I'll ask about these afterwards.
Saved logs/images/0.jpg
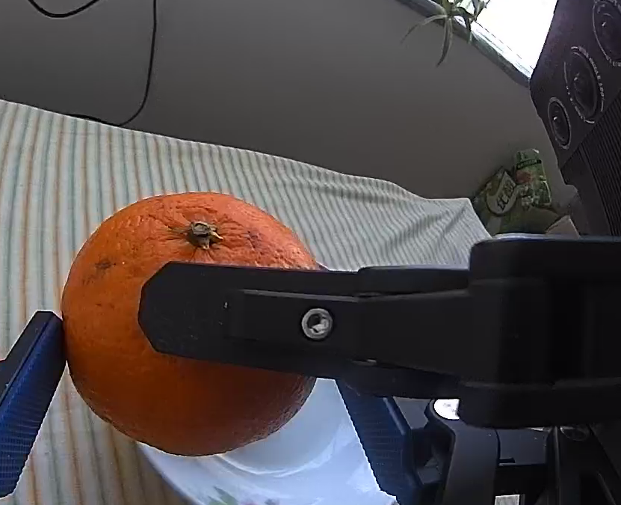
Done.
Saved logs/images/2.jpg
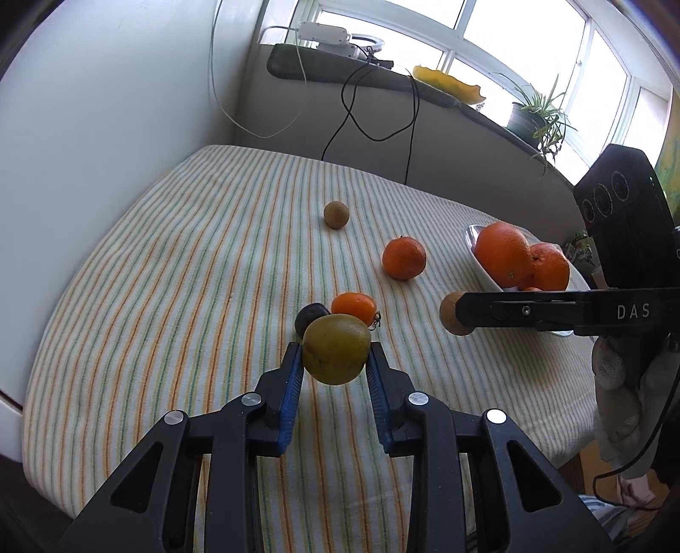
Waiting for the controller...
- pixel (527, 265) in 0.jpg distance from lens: 2 in
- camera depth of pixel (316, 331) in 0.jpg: 3 in
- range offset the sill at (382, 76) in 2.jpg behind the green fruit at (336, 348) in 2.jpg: 12 in
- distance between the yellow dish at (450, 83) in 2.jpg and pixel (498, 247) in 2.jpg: 19 in
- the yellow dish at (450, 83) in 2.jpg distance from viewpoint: 17 in
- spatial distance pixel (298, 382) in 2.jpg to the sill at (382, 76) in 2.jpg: 22 in
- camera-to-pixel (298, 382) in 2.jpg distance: 4 in
